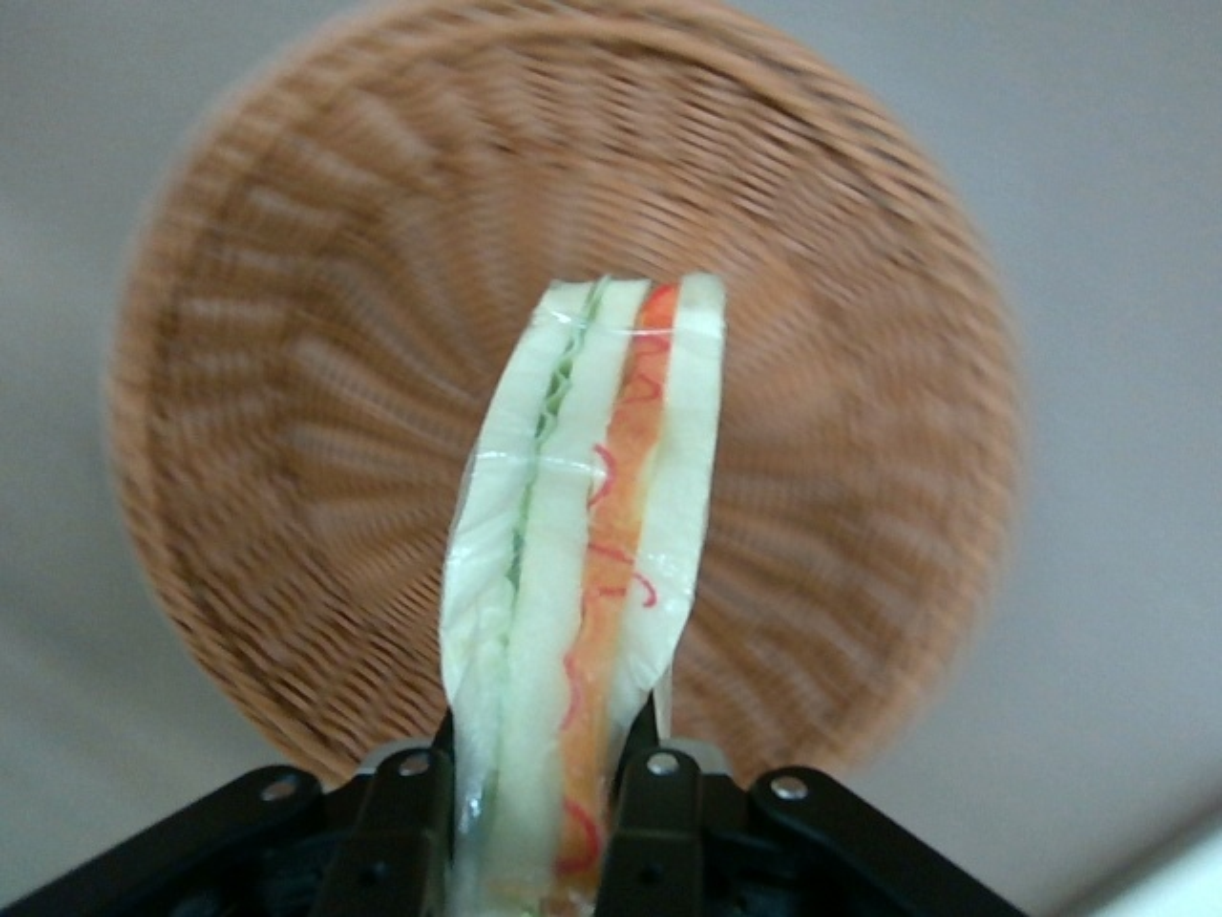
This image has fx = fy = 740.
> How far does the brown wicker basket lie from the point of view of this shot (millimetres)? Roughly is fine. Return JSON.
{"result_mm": 272}
